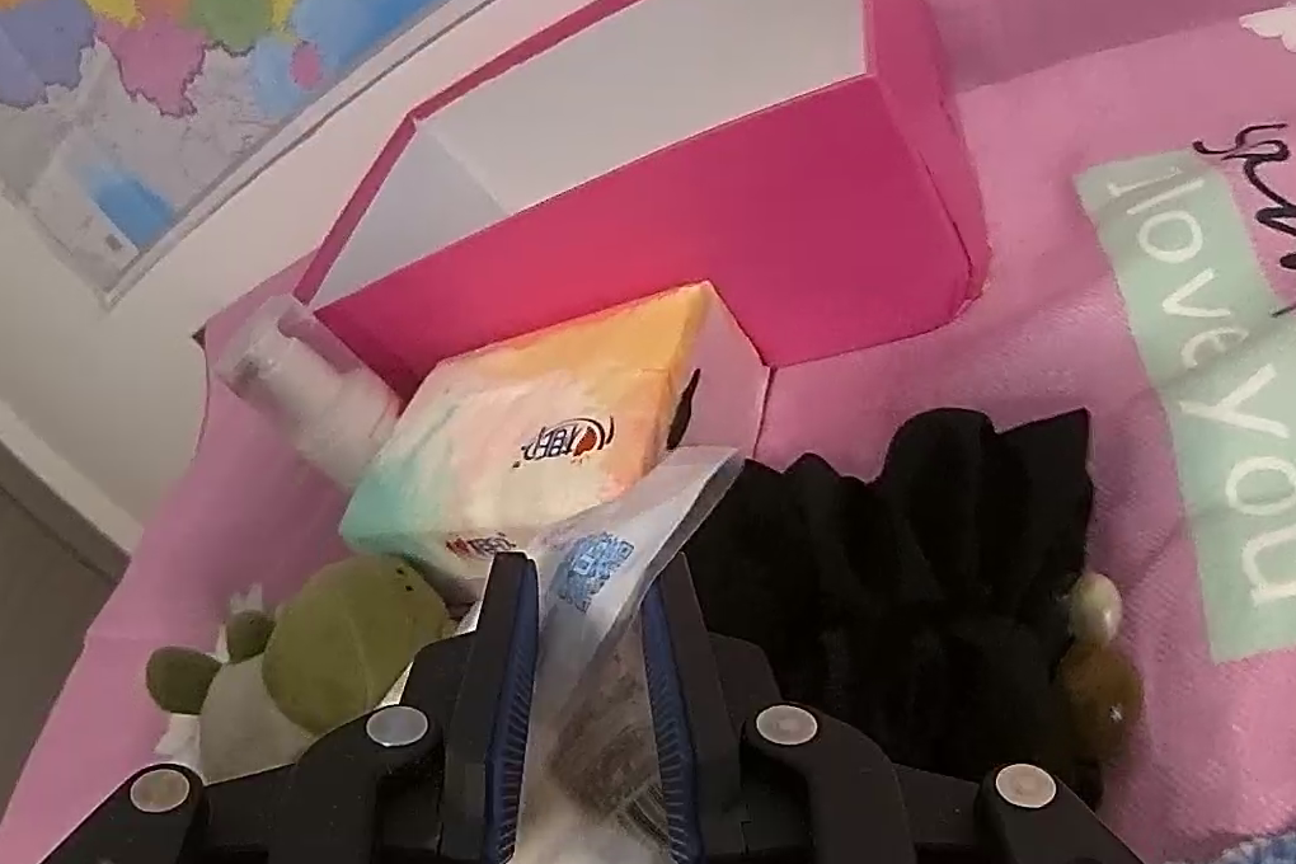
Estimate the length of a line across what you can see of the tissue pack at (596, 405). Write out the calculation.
Real size: about 14.9 cm
Opposite edges: (345, 540), (741, 329)
Size in the image = sqrt((741 - 345)^2 + (540 - 329)^2) = 449 px
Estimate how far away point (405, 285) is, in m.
0.280
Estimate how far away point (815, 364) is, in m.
0.257
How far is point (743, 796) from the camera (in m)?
0.072
